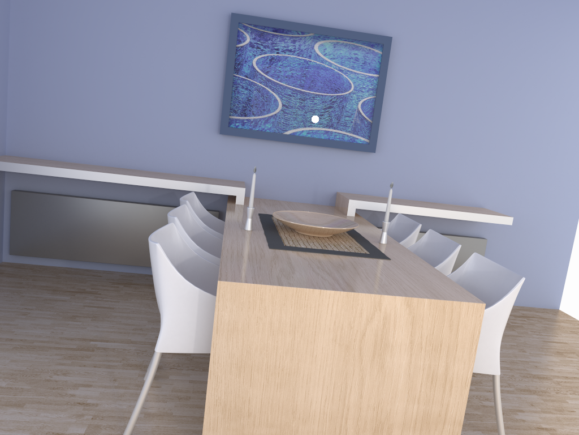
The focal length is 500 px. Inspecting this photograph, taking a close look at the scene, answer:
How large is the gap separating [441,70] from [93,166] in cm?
284

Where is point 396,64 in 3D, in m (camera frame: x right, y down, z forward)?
(0.86, -1.22, 4.01)

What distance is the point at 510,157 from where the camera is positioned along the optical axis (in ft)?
13.9

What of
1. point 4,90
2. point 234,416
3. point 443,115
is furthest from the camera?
point 443,115

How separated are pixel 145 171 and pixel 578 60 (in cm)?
365

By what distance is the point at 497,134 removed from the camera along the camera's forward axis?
4199 millimetres

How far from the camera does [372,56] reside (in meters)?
3.91

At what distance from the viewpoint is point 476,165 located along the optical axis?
4.23 metres

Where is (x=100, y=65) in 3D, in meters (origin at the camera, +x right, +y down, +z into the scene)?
(-1.42, -1.15, 3.78)

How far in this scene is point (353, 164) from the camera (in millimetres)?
4116

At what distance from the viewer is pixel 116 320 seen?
10.2 ft

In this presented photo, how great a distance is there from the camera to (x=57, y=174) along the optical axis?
3.45 meters

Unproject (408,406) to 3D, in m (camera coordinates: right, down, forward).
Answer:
(0.46, 0.73, 1.92)

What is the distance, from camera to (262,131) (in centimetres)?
392

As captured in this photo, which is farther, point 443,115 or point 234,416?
point 443,115

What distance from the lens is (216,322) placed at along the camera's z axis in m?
1.79

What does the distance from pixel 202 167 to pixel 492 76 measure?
2.48 meters

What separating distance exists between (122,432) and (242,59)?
9.06 ft

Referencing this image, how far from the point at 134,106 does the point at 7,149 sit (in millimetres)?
1013

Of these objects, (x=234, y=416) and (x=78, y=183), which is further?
(x=78, y=183)

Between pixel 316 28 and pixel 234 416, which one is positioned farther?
pixel 316 28

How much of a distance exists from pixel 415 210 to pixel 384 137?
0.71 meters

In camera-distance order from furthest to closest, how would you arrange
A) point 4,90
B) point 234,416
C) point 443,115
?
point 443,115, point 4,90, point 234,416
